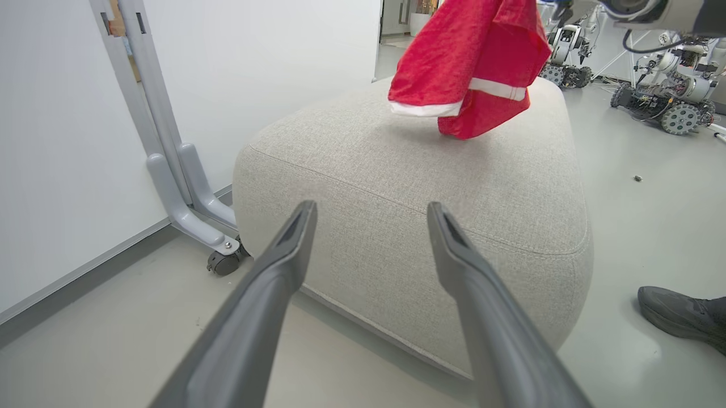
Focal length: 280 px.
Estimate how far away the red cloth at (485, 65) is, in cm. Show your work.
Real span ≈ 15.3 cm
Edges: (415, 36), (530, 84)
Span in pixels = √((530 - 415)² + (84 - 36)²) = 125 px
Depth = focal length × real span / span in pixels = 280 × 15.3 / 125 = 34.3 cm
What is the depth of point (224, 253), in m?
0.604
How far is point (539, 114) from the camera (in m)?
0.585
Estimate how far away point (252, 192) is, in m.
0.443
